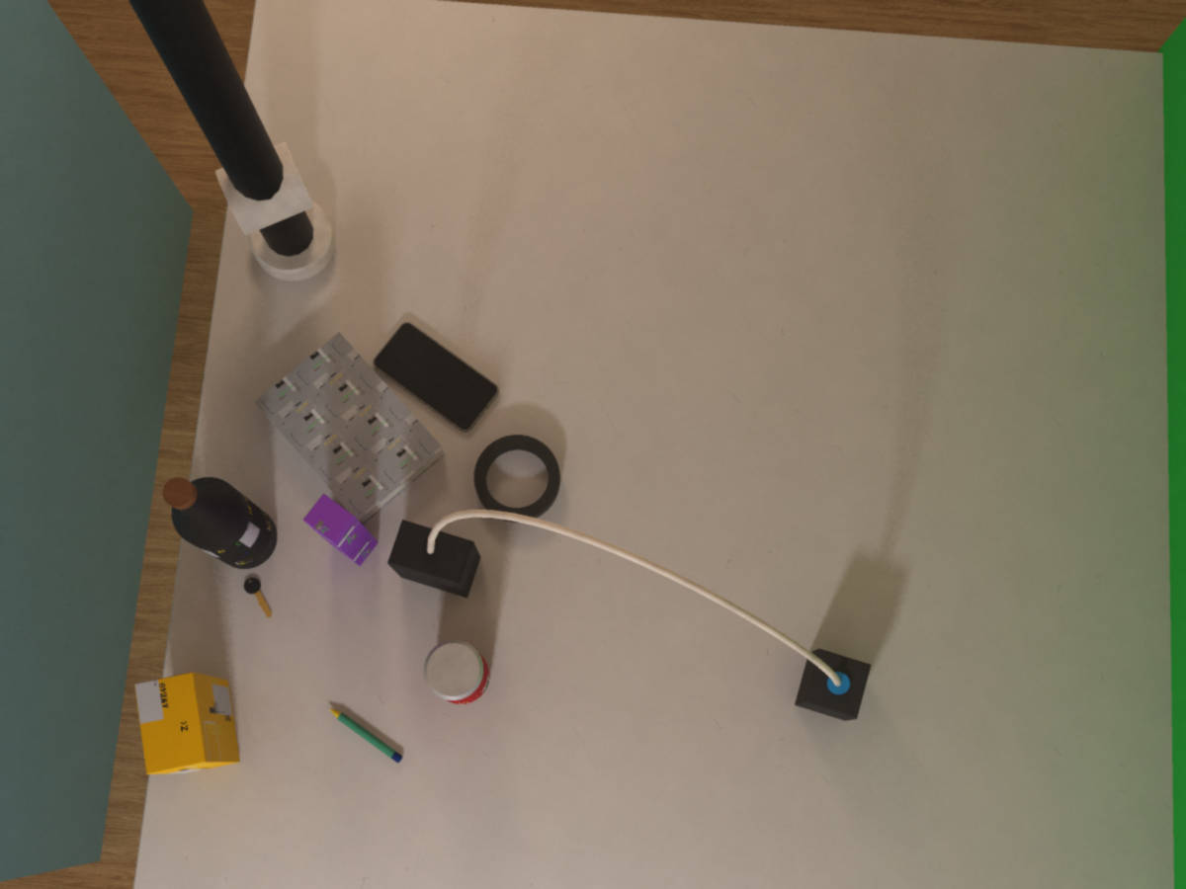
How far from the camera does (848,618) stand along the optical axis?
1.709 meters

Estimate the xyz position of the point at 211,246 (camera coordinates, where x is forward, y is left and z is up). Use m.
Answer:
(2.721, 0.724, 0.377)

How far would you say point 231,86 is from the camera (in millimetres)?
1409

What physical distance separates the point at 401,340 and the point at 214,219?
3.670 feet

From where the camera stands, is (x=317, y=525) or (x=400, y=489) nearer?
(x=317, y=525)

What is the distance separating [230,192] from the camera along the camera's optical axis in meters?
1.591

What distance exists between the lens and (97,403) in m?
2.296

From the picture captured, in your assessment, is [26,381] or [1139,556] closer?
[1139,556]

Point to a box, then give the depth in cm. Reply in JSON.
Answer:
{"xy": [186, 723], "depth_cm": 151.9}

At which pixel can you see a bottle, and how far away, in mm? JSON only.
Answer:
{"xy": [220, 521], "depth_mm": 1513}

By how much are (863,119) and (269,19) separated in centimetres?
78.5

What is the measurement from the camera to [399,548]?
159.2cm

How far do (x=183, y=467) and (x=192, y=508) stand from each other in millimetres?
1224

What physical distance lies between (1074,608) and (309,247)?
1.028 meters

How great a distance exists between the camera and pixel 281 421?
1.720 meters

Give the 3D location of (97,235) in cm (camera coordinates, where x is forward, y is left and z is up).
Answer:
(224.0, 77.6, 32.7)

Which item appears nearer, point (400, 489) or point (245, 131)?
point (245, 131)

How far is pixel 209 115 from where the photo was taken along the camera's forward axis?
1427mm

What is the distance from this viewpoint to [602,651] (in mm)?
1698
